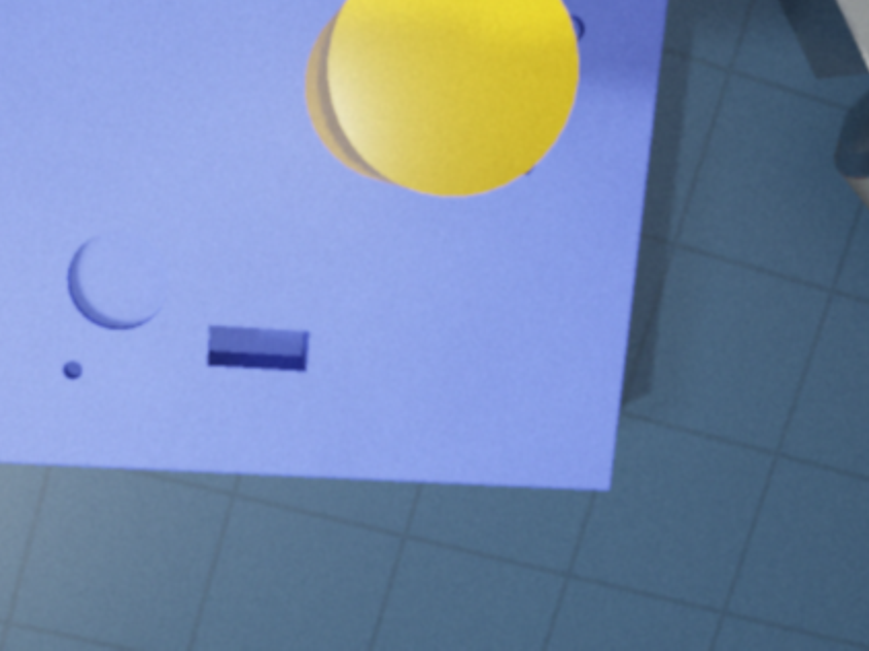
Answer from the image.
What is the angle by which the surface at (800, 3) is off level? 90 degrees.
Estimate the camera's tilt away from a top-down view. 15 degrees.
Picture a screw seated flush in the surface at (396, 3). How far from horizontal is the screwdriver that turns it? 90 degrees.
